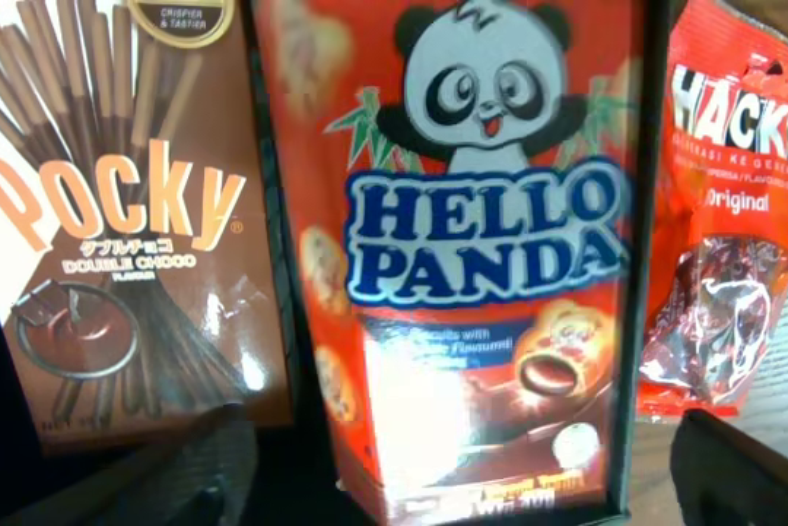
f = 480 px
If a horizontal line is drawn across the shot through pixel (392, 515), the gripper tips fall above it.
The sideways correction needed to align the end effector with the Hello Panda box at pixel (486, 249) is 0.6 centimeters to the right.
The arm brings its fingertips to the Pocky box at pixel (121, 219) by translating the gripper 9.4 centimeters to the left, 2.5 centimeters up and 5.3 centimeters forward.
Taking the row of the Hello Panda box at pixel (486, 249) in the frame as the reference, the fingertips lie below it.
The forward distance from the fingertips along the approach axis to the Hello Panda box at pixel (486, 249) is 1.6 centimeters.
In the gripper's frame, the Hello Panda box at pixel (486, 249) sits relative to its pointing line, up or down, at 3.3 centimeters up.
